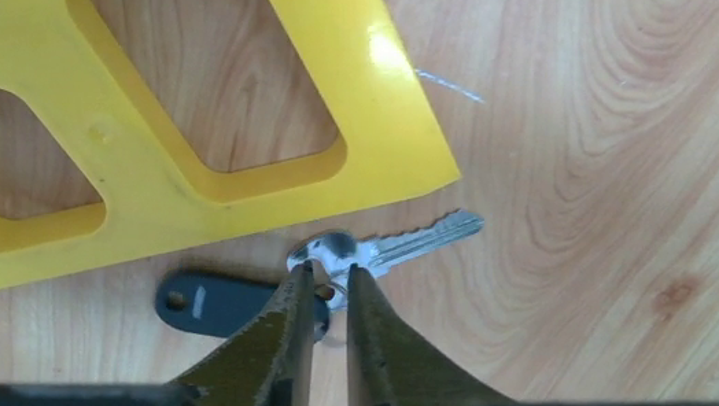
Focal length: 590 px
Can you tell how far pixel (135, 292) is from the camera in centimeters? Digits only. 15.9
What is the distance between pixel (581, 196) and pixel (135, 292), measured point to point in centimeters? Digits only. 12.4
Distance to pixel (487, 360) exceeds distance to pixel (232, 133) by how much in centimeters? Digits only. 4.7
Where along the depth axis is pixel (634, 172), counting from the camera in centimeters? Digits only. 16.0
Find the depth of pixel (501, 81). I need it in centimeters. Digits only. 14.3
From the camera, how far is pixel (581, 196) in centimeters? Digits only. 16.2
